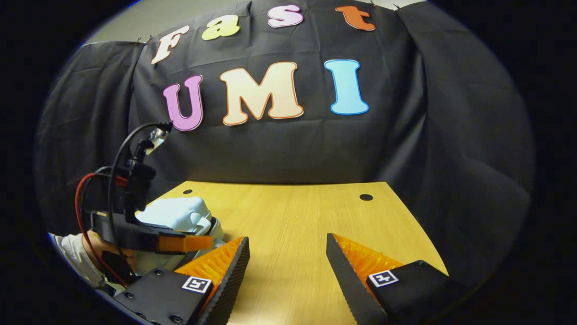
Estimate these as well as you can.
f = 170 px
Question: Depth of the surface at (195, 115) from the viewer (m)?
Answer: About 0.73 m

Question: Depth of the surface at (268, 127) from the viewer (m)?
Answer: About 0.75 m

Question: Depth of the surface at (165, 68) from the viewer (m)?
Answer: About 0.65 m

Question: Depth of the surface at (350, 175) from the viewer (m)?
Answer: About 0.78 m

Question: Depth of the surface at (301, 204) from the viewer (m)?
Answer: About 0.63 m

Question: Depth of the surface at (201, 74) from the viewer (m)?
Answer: About 0.67 m

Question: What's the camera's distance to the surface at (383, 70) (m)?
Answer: About 0.62 m

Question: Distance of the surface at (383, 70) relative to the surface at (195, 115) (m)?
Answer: About 0.98 m

